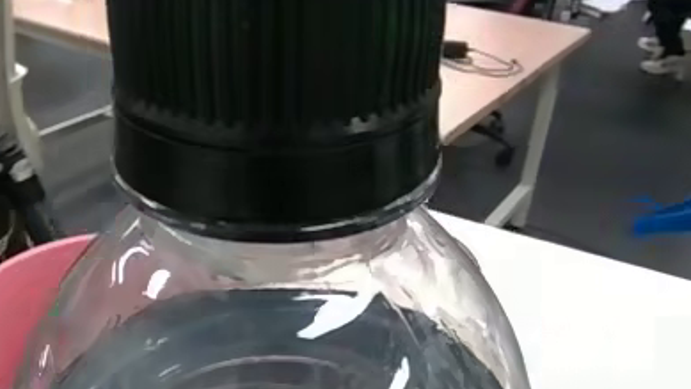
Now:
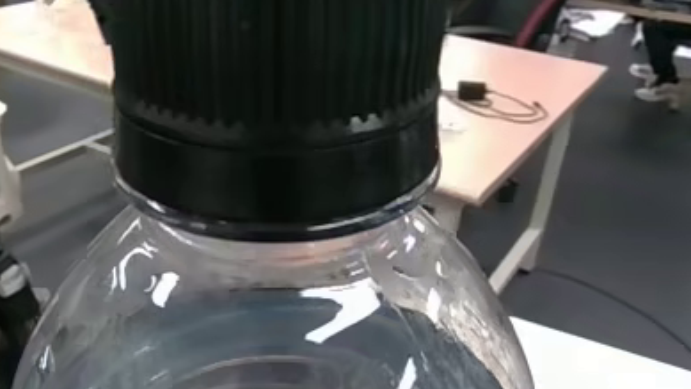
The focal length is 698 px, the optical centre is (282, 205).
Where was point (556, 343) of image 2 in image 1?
[478, 233]
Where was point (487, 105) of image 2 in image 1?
[467, 62]
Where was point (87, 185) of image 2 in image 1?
[105, 151]
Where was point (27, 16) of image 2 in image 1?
out of view
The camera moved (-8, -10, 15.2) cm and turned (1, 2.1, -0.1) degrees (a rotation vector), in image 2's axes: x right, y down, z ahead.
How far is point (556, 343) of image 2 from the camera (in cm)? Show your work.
Same point in image 1: (478, 233)
Lens distortion: small
Corrected for the turn = (478, 233) rotated by (-1, -2.1, 0.1) degrees = (451, 245)
Parallax in x = 451 − 556 = -105 px
Pixels from centre = 451 − 282 = 169 px
Depth = (focal length × move right − pixels from centre × move ahead) ÷ parallax = (698 × (-8) − 169 × 15.2) ÷ (-105) = (-5584 − 2568.8) ÷ (-105) = -8152.8 ÷ (-105) = 77.6 cm
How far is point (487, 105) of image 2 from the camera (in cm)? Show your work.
Same point in image 1: (467, 62)
Lens distortion: small
Corrected for the turn = (467, 62) rotated by (-1, -2.1, 0.1) degrees = (440, 76)
Parallax in x = 440 − 487 = -47 px
Pixels from centre = 440 − 282 = 158 px
Depth = (focal length × move right − pixels from centre × move ahead) ÷ parallax = (698 × (-8) − 158 × 15.2) ÷ (-47) = (-5584 − 2401.6) ÷ (-47) = -7985.6 ÷ (-47) = 169.9 cm
